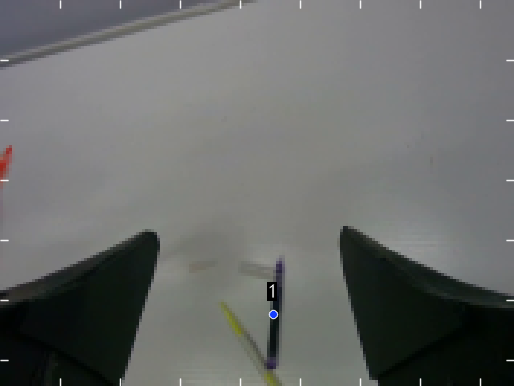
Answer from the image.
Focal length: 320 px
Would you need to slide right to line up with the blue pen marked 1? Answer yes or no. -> Yes
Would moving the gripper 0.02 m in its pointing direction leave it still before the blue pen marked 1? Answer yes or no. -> Yes
